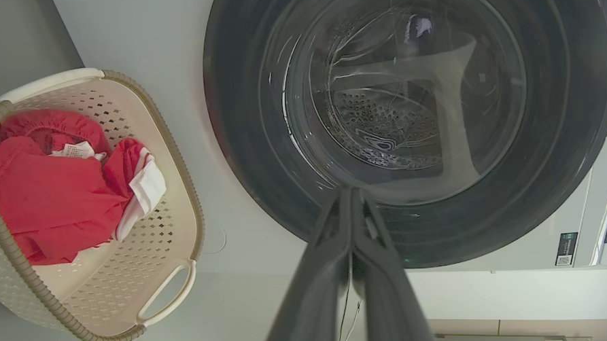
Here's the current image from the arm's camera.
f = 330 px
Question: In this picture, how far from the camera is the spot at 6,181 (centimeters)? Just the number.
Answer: 34.6

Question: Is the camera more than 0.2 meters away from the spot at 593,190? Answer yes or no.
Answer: yes

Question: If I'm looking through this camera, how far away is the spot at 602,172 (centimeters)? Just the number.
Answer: 31.9

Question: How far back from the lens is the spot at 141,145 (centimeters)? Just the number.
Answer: 40.0

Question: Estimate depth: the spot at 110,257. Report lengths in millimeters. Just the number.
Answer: 475

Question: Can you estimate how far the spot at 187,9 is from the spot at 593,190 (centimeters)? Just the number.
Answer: 47.7

